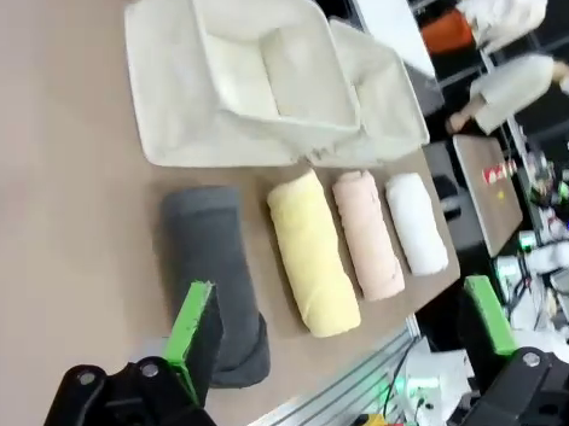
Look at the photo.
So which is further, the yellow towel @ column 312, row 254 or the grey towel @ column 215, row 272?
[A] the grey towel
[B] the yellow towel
[B] the yellow towel

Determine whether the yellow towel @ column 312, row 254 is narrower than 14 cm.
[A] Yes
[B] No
[A] Yes

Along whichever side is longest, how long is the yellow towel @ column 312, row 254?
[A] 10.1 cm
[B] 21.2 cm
[B] 21.2 cm

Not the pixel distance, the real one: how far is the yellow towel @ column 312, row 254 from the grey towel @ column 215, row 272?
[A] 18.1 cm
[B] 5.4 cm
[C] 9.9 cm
[A] 18.1 cm

